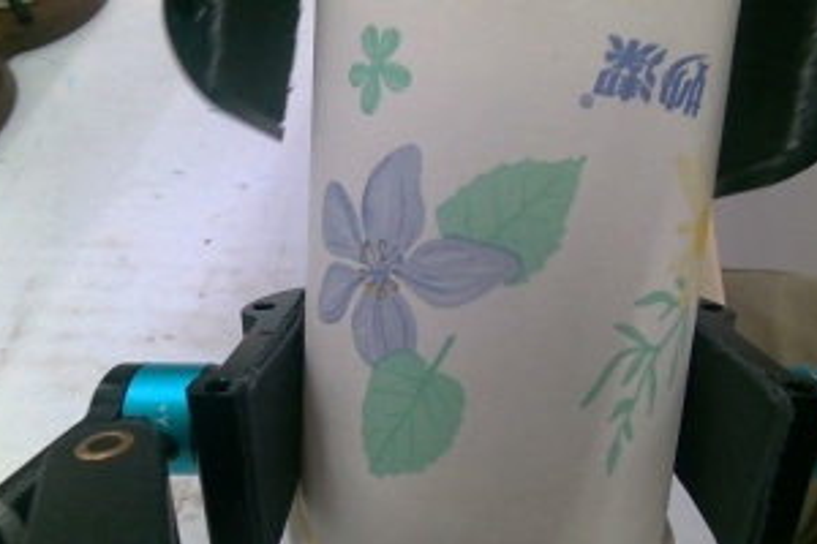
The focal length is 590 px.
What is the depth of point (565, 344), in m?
0.070
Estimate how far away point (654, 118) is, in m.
0.066
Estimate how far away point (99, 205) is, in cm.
26.1
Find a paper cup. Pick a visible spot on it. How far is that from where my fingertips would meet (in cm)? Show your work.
Where the fingertips would meet: pixel (478, 365), depth ≈ 11.4 cm
Paper cup: pixel (521, 115), depth ≈ 6.4 cm
Forward = object depth − fingertip depth = 6.4 − 11.4 = -5.0 cm
Right of the fingertips ≈ 0.1 cm
Down from the fingertips ≈ -3.0 cm
Total distance = √(forward² + right² + down²) = √((-5.0)² + 0.1² + (-3.0)²) = 5.8 cm
